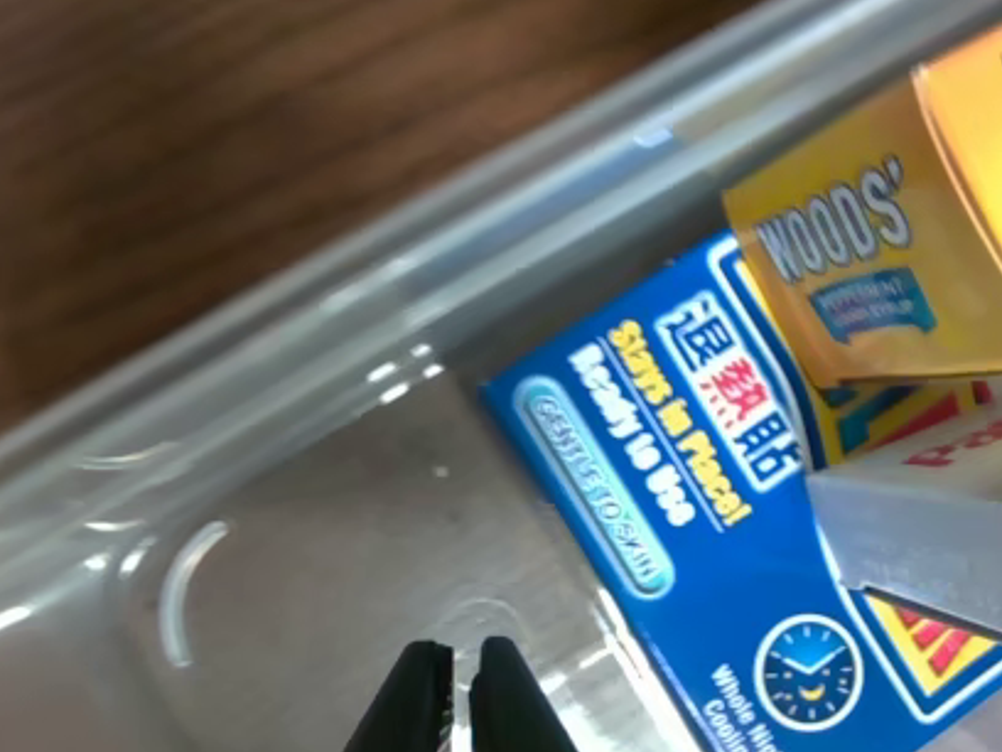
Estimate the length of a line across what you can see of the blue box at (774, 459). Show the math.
True size ≈ 10.0 cm
Opposite edges: (658, 276), (944, 728)
Size in the image = √((944 − 658)² + (728 − 276)²) = 535 px
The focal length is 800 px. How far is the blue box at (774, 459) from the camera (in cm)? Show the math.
Depth = focal length × true size / size in the image = 800 × 10.0 / 535 = 15.0 cm
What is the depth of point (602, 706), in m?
0.174
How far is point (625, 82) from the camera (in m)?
0.179
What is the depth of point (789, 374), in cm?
14.8
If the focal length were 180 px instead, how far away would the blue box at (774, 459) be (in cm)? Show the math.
Depth = focal length × true size / size in the image = 180 × 10.0 / 535 = 3.4 cm
